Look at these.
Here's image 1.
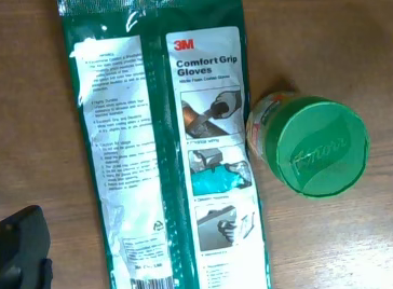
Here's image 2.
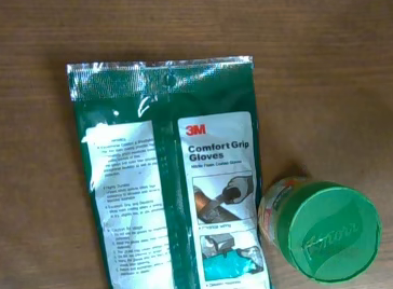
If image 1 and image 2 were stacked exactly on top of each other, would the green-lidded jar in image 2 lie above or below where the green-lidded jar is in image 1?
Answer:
below
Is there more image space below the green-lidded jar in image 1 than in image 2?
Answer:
yes
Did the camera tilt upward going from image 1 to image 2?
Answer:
yes
